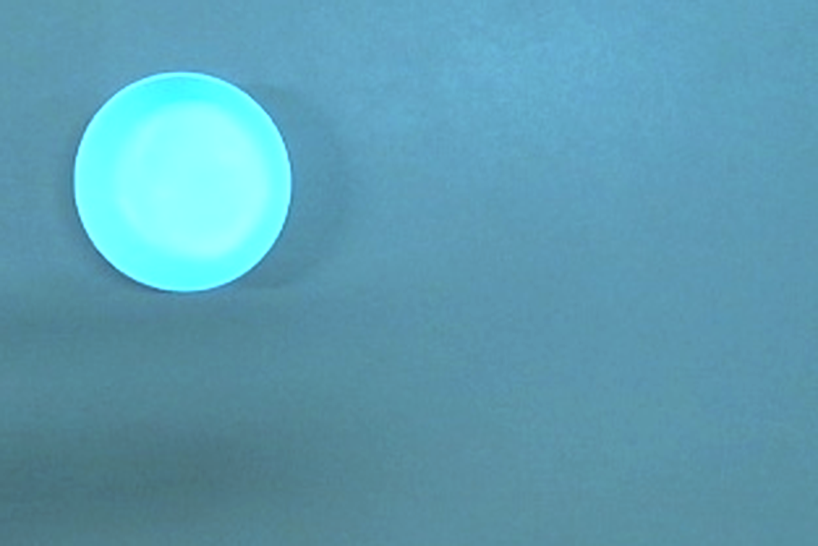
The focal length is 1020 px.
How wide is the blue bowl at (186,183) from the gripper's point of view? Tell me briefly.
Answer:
Somewhere near 0.122 meters.
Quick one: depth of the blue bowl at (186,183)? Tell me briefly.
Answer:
Roughly 0.597 meters from the viewpoint.
